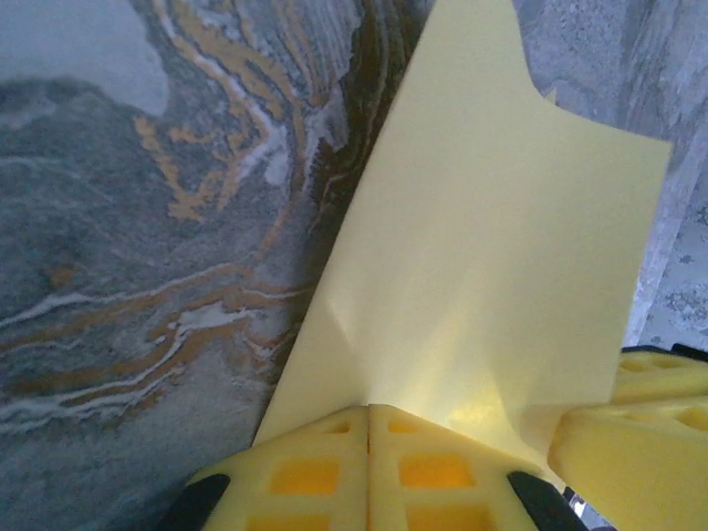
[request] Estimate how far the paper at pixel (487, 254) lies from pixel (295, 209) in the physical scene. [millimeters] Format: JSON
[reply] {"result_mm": 58}
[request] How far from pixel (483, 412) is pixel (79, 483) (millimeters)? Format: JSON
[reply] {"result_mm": 92}
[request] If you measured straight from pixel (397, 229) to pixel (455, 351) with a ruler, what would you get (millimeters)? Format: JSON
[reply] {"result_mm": 42}
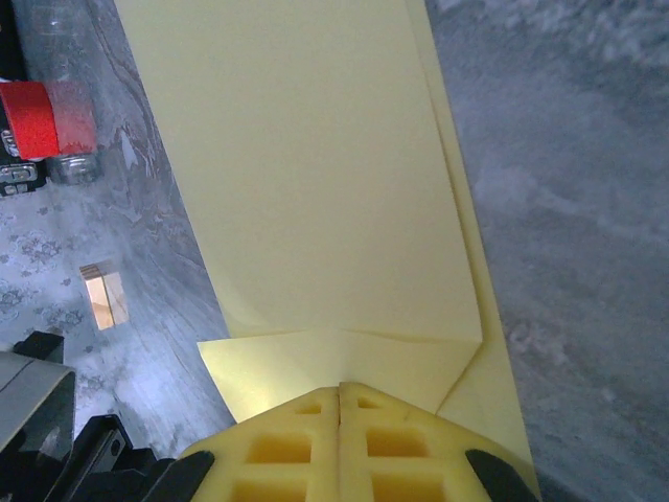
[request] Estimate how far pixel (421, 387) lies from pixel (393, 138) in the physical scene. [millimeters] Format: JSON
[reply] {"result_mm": 45}
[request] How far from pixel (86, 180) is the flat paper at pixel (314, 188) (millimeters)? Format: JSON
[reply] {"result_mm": 284}
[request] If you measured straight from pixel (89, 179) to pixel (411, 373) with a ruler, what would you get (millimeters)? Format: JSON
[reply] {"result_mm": 297}
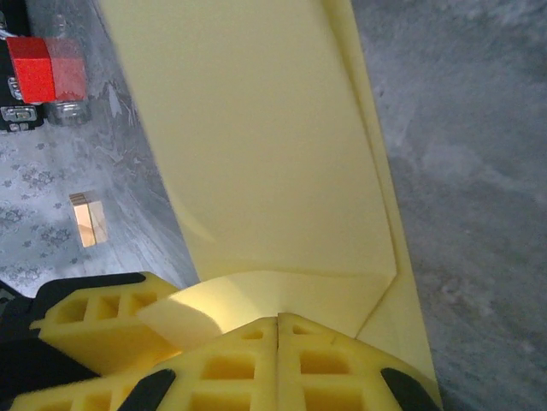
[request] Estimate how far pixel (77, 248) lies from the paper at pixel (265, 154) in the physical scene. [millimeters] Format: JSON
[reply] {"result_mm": 716}
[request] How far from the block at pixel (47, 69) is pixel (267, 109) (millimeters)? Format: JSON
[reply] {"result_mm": 360}
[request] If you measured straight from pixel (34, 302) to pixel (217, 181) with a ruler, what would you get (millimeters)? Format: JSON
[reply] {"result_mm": 84}
